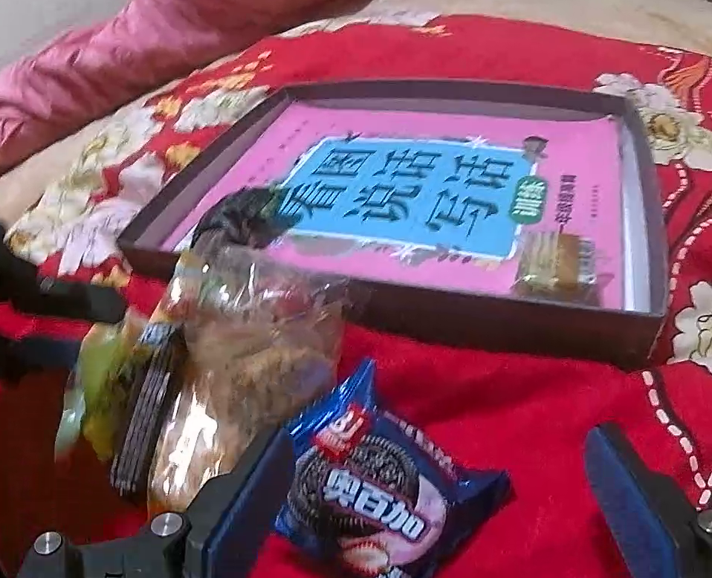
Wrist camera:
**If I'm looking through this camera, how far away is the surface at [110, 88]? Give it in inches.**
Around 26.3 in

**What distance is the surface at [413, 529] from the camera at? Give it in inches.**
Around 5.0 in

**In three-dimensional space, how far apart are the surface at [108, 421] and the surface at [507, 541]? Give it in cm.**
Around 18.4 cm

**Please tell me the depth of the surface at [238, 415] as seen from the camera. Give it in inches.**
Around 6.5 in

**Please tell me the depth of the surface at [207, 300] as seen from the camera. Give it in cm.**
Around 18.9 cm

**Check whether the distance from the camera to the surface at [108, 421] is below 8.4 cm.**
Nope

